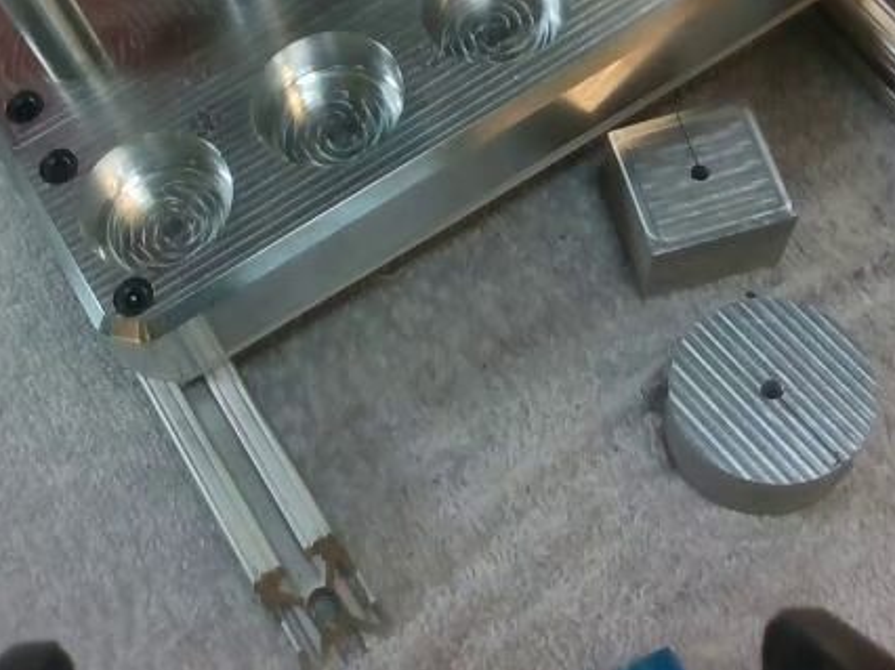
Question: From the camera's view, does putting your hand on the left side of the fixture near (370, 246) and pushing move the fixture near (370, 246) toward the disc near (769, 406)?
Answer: yes

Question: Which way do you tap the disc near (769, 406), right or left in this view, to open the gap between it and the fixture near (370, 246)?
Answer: right

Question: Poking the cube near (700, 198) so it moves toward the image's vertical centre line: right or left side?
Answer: right

